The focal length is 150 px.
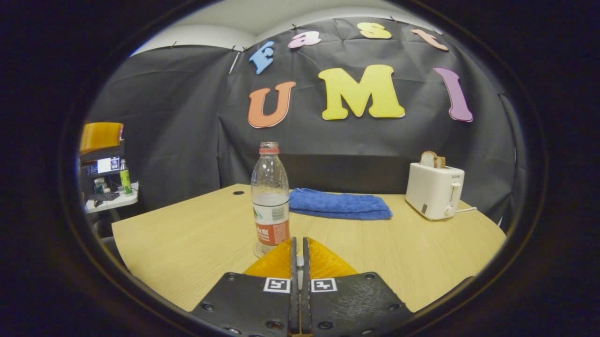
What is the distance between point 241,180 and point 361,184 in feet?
2.136

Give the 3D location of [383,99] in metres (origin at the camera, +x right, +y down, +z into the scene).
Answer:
(0.328, -0.324, 0.476)

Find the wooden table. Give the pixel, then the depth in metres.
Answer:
(187, 233), 0.270 metres

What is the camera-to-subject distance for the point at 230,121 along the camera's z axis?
0.820 m

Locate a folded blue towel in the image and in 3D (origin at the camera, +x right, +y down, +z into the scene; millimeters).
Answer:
(340, 203), at (120, 115, 450)

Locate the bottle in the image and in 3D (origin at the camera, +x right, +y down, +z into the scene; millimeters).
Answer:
[270,196], at (-44, 40, 208)

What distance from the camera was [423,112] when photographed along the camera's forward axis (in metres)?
0.392

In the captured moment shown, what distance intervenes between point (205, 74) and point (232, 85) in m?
0.291

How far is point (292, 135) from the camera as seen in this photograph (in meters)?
0.678

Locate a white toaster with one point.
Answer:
(433, 190)

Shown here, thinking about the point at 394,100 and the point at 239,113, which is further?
the point at 239,113

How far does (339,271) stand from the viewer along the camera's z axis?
0.078 metres

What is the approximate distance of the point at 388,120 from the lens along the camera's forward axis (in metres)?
0.482

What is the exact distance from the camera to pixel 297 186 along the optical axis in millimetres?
693

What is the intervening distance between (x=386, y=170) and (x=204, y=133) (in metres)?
1.015

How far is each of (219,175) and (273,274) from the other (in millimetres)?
937

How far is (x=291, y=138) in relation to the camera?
2.233 ft

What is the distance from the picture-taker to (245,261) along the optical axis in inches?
8.41

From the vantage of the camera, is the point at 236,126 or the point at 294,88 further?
the point at 236,126

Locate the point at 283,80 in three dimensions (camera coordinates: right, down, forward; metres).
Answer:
(-0.100, -0.583, 0.705)

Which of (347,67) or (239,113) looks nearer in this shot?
(347,67)
